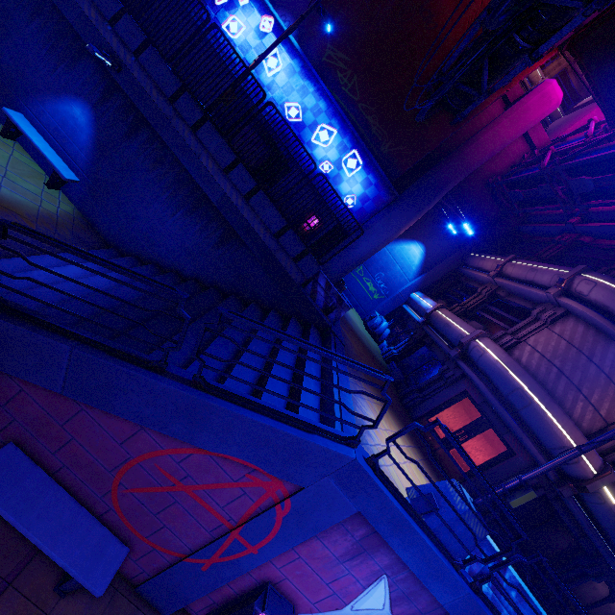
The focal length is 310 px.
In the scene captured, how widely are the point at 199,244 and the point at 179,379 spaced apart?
677cm

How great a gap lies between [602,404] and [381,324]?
11839 mm

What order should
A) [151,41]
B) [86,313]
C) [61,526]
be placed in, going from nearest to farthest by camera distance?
[61,526], [86,313], [151,41]

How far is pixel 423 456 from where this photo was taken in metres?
10.5

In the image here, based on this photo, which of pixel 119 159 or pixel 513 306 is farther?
pixel 513 306

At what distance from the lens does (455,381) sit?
1348 cm

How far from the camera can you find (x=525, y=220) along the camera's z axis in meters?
21.0

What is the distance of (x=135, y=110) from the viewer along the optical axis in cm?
929

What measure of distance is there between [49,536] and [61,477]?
2.70ft

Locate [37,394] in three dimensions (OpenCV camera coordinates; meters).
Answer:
(-3.90, 1.26, 4.45)

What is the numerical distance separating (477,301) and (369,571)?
1592cm

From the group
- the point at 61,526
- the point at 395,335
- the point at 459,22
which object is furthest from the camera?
the point at 395,335

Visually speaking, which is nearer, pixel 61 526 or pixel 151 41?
pixel 61 526

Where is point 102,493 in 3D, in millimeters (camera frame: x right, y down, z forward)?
(-3232, 2929, 4844)

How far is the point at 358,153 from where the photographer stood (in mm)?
15062

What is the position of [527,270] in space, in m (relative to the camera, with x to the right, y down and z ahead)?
(10.86, -1.83, 15.20)

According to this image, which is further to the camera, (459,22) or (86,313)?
(459,22)

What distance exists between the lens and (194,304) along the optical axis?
28.1ft

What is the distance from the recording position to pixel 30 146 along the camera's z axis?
9.73m

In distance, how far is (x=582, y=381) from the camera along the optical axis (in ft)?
36.2

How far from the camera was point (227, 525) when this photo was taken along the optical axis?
4.86m

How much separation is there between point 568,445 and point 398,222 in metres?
11.0

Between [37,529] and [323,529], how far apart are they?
396 cm
